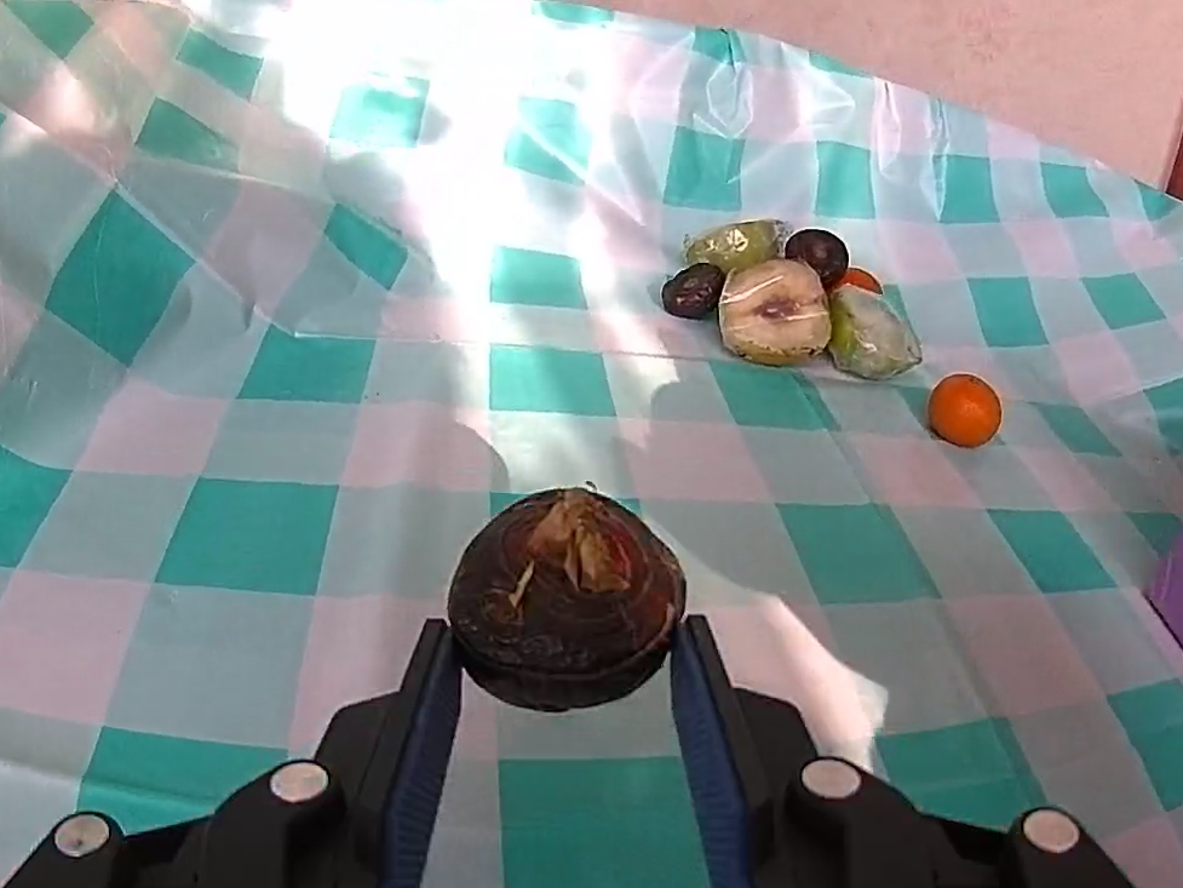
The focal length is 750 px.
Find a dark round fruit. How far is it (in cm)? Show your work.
Location: (569, 599)
Edges: (483, 686), (644, 525)
Size in pixels = √((644 - 483)² + (686 - 525)²) = 228 px
True size ≈ 3.7 cm
Depth = focal length · true size / size in pixels = 750 · 3.7 / 228 = 12.2 cm
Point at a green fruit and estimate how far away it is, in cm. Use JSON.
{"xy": [872, 341], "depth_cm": 37.4}
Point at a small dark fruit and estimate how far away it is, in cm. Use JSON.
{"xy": [690, 292], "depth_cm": 41.5}
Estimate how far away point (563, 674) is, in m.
0.111
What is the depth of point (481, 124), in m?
0.443
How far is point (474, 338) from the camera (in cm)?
37.1
